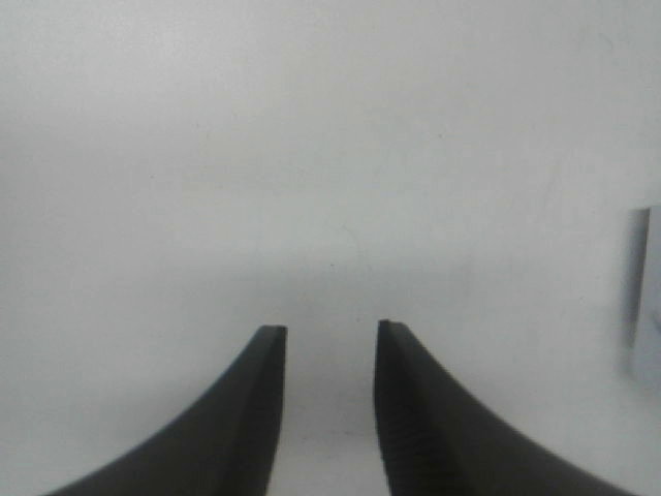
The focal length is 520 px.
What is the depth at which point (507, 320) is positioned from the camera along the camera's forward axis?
283 millimetres

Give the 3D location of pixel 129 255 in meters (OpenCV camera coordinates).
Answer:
(-0.092, 0.013, 0.237)

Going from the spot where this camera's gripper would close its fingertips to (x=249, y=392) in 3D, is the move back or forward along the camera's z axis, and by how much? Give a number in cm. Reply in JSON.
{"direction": "back", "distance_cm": 3.5}

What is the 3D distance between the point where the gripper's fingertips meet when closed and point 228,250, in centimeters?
13.6

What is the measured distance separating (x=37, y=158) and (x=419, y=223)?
0.179 metres

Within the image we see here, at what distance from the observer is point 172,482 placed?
2.41 inches

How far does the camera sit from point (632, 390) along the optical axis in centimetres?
30.6

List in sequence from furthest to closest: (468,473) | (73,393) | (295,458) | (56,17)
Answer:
(295,458)
(73,393)
(56,17)
(468,473)

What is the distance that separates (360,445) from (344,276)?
0.092 meters

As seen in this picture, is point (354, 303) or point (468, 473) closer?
point (468, 473)

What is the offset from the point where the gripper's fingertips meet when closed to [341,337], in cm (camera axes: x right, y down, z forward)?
(0.5, 2.5, 14.4)

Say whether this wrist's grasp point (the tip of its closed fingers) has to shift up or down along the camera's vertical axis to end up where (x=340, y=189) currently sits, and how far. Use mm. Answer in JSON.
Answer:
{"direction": "up", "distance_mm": 50}

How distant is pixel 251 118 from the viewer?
0.240 metres

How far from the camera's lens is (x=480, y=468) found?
0.065m

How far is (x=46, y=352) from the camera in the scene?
0.773ft

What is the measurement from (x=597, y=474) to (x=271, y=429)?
0.960 feet

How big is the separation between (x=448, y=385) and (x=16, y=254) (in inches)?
8.29

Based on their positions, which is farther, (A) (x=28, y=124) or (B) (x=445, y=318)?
(B) (x=445, y=318)

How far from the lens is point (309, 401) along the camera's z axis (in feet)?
0.869

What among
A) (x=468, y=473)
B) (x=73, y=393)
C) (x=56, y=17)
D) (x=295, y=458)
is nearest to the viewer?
(x=468, y=473)

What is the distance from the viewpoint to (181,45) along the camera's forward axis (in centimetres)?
22.9

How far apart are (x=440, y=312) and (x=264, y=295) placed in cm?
9.4

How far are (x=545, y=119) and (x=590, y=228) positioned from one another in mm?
66

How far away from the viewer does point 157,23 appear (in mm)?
226

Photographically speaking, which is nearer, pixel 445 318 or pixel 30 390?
pixel 30 390

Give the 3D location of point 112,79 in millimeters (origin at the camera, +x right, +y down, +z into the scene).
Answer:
(-95, -65, 226)

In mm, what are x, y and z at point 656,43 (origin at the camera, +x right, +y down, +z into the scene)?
(174, -98, 277)
